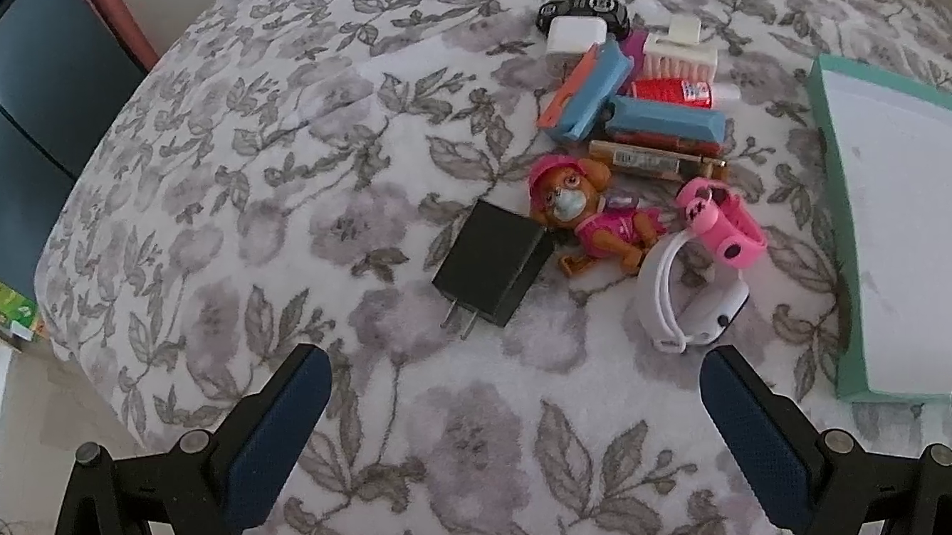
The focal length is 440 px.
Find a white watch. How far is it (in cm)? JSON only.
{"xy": [686, 297], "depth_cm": 21.2}
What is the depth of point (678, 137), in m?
0.229
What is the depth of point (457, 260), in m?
0.215
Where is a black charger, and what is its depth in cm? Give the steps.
Position in the image: (490, 265)
Opposite edges: (449, 252), (524, 293)
Span in pixels = sqrt((524 - 449)^2 + (293 - 252)^2) = 85 px
Physical span ≈ 4.3 cm
Depth = focal length * physical span / span in pixels = 440 * 4.3 / 85 = 22.3 cm
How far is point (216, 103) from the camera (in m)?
0.380
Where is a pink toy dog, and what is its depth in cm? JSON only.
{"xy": [587, 219], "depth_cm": 21.9}
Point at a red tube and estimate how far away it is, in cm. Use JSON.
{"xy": [672, 91], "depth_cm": 25.7}
